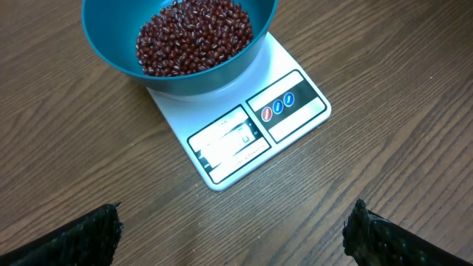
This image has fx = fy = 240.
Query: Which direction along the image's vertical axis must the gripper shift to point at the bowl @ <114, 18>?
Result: up
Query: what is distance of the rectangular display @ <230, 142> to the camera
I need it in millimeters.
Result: 244 millimeters
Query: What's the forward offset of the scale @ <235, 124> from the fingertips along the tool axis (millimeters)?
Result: 157 millimeters
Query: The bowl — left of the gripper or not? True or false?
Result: true
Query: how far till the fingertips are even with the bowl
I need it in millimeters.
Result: 189 millimeters
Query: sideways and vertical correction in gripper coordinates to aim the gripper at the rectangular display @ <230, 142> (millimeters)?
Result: left 6 millimeters, down 44 millimeters
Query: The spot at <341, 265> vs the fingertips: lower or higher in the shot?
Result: lower
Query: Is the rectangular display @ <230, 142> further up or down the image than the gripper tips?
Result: up
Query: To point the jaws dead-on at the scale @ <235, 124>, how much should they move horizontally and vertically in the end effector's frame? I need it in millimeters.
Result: left 2 millimeters, down 29 millimeters
